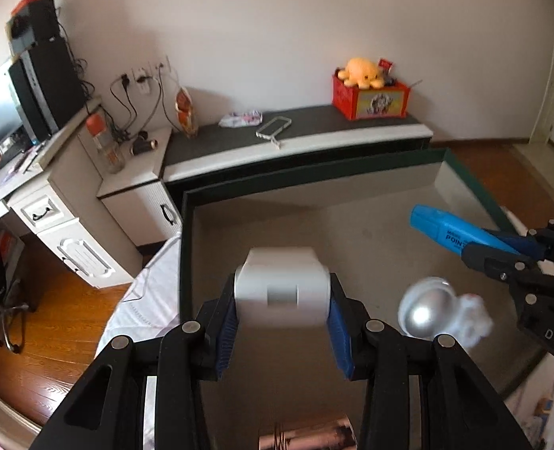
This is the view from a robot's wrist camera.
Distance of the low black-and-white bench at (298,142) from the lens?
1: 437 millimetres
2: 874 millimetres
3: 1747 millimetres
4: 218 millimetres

2

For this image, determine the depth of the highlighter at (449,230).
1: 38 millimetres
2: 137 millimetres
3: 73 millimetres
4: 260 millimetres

2

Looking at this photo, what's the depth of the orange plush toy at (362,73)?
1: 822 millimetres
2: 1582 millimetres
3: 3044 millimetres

1

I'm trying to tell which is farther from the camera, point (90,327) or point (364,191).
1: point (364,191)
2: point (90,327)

2

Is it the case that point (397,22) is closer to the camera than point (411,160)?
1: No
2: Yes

1

